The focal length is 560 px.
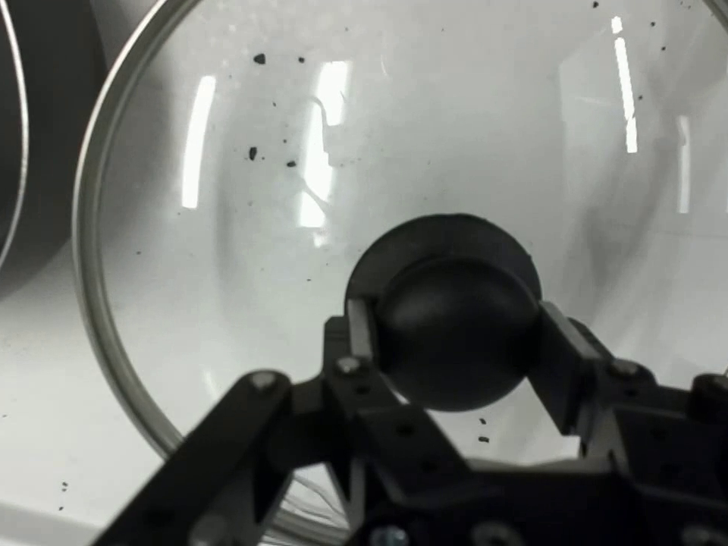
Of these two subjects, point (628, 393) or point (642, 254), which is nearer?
point (628, 393)

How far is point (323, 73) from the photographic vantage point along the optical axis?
11.12 inches

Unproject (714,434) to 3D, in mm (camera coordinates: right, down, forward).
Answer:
(72, 33, 116)

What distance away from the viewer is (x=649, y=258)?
0.309 m

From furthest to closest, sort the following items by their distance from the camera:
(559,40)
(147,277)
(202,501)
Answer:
(147,277)
(559,40)
(202,501)

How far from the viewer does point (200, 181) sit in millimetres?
301

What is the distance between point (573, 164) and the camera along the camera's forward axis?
0.290 metres

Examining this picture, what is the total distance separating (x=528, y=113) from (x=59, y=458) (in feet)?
1.171

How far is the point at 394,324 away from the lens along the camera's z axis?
15.5 centimetres

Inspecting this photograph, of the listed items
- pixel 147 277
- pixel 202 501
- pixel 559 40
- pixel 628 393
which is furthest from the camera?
pixel 147 277

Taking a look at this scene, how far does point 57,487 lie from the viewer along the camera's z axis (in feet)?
1.208

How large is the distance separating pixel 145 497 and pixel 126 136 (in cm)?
25.7

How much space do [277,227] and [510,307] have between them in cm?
17.7

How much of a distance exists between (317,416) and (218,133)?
216 mm

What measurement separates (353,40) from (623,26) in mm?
130

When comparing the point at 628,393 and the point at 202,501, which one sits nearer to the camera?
the point at 202,501

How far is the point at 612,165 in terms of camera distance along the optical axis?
293mm

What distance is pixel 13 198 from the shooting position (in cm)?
31.5

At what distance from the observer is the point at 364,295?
0.552 feet

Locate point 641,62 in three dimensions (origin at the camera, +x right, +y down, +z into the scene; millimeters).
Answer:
(136, -103, 277)

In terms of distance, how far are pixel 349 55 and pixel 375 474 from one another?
0.235m

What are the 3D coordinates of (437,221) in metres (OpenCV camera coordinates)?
(0.022, -0.016, 0.171)

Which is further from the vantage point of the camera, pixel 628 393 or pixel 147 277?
pixel 147 277
